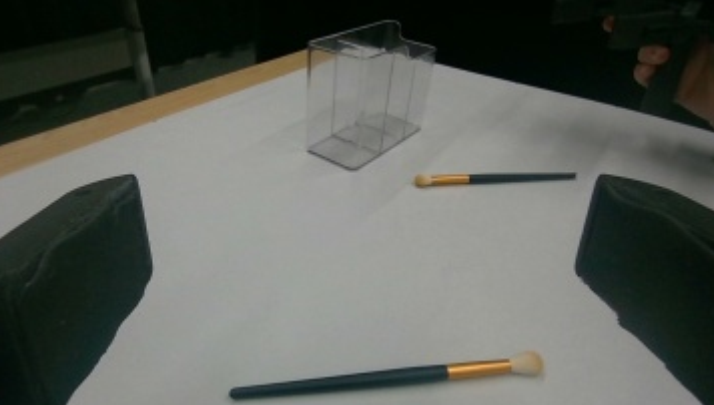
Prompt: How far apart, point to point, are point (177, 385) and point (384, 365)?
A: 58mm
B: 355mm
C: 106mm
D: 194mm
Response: C

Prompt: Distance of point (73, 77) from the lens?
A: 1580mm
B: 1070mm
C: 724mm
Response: A

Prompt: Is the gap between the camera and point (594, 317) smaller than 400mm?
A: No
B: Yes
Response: B

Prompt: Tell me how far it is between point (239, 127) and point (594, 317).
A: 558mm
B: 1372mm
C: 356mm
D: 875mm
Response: C

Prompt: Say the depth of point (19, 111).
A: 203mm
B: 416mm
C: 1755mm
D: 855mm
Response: C

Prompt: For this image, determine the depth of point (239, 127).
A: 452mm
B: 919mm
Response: A

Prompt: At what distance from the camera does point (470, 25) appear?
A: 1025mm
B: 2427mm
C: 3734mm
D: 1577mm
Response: A

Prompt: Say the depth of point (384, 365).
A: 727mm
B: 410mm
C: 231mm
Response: C

